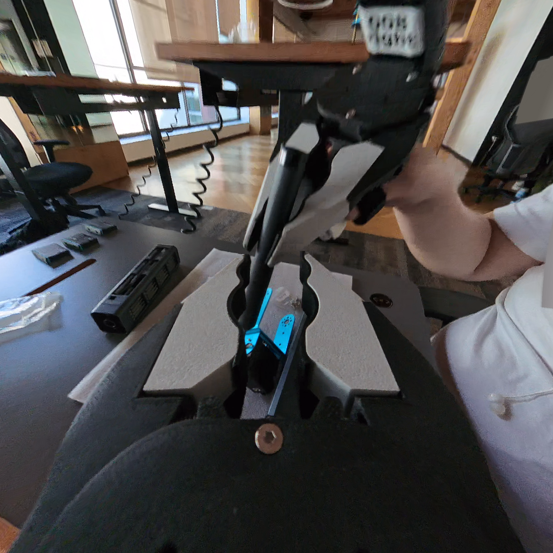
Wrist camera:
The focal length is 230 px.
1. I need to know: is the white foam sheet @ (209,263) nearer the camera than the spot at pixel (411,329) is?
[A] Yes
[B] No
[B] No
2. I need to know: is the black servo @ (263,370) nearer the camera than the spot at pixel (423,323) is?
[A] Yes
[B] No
[A] Yes
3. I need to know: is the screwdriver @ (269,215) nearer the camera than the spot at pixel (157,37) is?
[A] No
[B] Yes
[B] Yes
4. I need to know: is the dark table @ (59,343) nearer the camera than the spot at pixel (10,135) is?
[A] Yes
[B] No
[A] Yes
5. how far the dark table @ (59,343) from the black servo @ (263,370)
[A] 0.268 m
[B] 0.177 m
[A] 0.268 m
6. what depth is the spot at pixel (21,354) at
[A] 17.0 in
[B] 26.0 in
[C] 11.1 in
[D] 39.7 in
[C] 11.1 in
